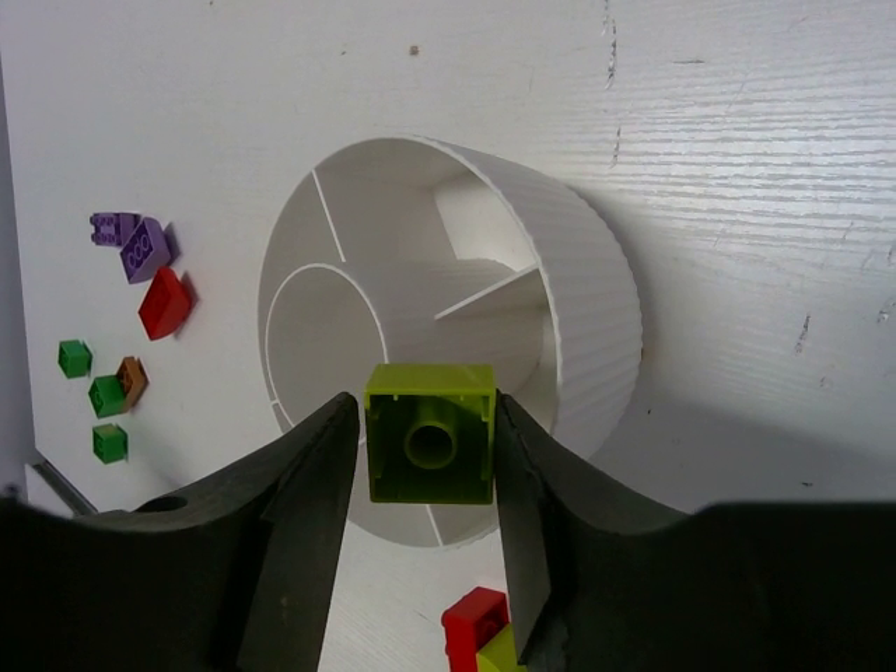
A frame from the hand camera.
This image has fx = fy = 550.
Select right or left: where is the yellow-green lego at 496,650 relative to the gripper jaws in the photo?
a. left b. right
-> b
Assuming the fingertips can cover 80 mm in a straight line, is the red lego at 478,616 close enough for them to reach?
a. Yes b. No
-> b
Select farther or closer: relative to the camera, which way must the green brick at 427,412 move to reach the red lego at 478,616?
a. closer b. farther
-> b
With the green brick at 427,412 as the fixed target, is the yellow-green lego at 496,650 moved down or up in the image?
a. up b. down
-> a
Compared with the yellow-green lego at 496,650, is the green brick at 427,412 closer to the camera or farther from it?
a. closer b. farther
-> a
